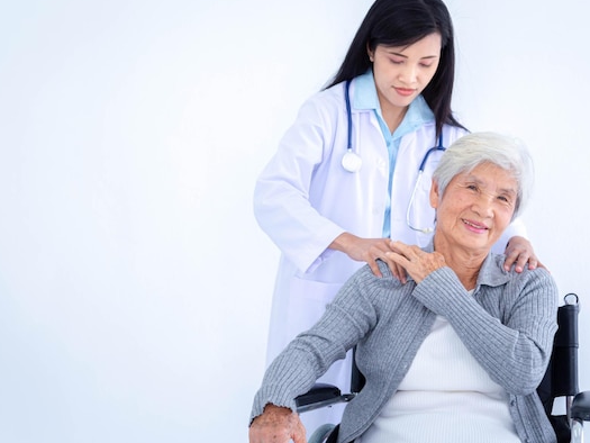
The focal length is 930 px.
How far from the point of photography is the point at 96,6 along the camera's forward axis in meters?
3.11

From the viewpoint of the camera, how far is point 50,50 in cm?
314

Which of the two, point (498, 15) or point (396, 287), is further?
point (498, 15)

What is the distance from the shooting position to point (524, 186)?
1.85 metres

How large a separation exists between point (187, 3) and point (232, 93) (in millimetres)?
333

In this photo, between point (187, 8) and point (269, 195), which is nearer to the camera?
point (269, 195)

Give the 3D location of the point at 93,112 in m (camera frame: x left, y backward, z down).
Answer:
(0.68, -3.13, -0.37)

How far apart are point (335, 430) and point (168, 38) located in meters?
1.65

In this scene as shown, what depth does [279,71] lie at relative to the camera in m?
3.00

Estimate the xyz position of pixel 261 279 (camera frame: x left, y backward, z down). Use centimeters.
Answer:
(11, -306, 19)

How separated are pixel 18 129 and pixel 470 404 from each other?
2.01 m

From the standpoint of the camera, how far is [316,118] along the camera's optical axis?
2.17 metres

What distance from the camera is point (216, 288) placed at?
121 inches

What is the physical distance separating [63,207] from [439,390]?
176 centimetres

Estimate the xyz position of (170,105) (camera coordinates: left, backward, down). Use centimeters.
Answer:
(41, -308, -39)

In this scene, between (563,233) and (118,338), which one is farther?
(118,338)

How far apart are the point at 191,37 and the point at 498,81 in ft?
3.35

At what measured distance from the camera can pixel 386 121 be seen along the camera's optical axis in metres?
2.24

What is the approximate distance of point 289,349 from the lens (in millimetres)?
1755

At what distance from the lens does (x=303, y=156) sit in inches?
83.9

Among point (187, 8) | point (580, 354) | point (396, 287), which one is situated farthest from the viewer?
point (187, 8)

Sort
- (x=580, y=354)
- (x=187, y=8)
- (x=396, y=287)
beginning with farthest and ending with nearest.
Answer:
(x=187, y=8)
(x=580, y=354)
(x=396, y=287)

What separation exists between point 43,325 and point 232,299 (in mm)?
666
